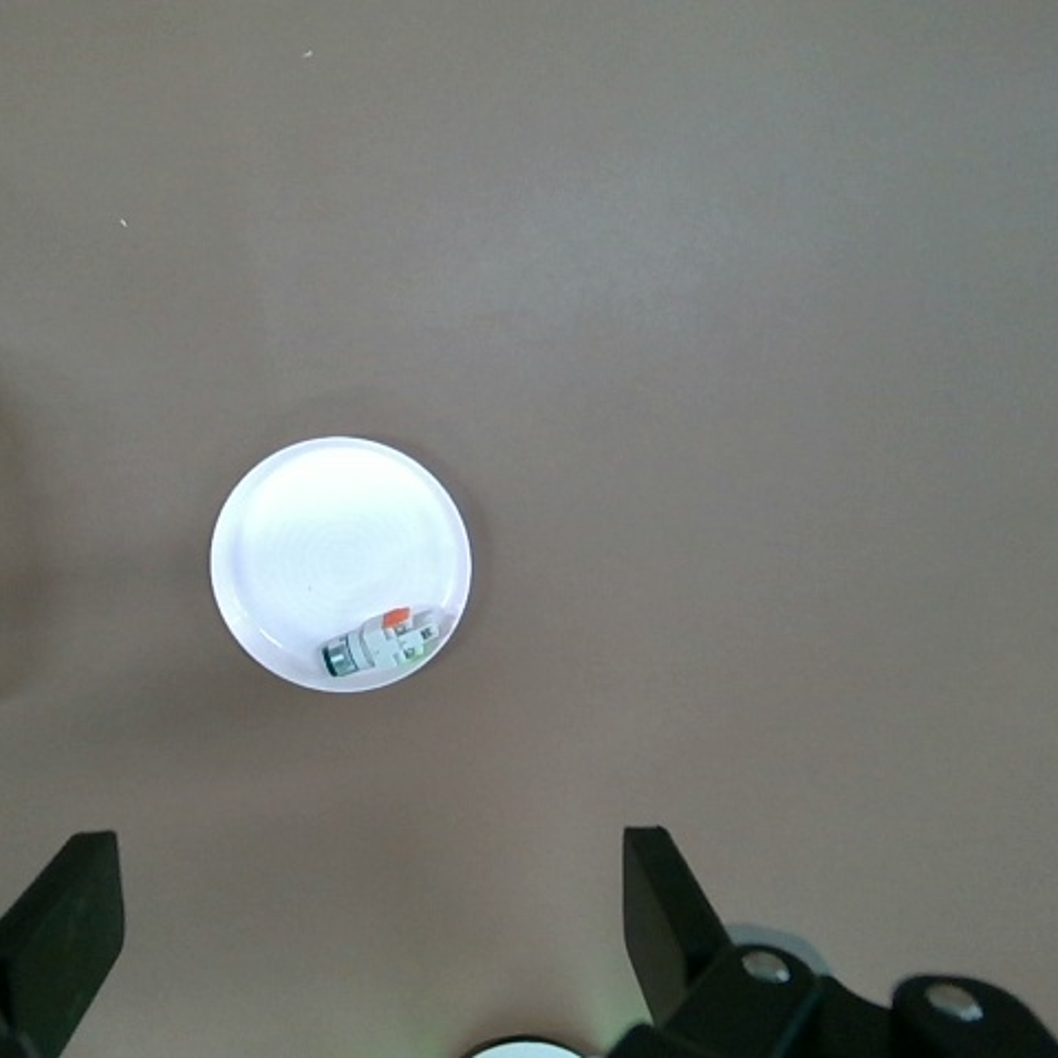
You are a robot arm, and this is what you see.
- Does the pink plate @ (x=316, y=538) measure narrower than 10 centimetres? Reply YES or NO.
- NO
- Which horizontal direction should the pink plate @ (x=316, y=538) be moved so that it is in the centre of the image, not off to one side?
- right
